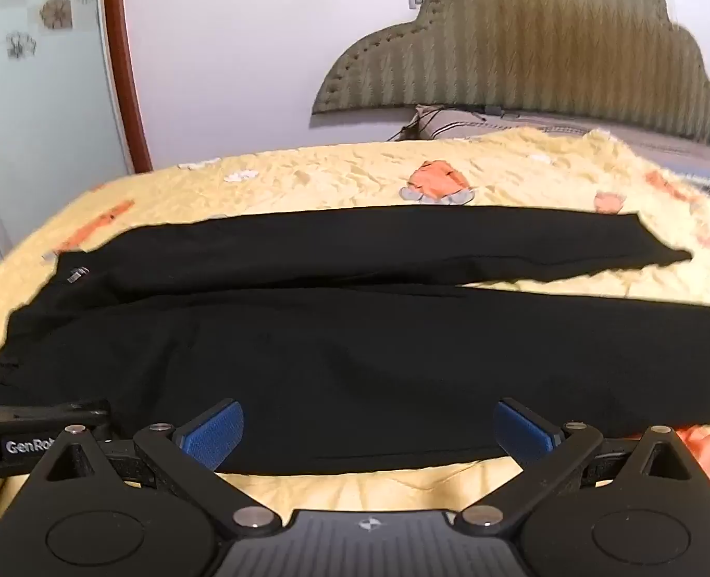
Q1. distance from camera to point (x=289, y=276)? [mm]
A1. That's 358 mm.

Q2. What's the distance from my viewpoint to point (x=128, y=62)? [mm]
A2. Depth: 1199 mm.

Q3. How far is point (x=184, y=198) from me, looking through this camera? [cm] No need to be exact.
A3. Point (x=184, y=198) sits about 67 cm away.

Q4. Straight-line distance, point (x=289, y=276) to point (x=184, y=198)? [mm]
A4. Estimated: 442 mm.

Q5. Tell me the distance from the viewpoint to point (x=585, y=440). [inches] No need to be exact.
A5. Looks like 3 in.

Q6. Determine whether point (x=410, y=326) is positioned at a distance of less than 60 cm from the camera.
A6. Yep.

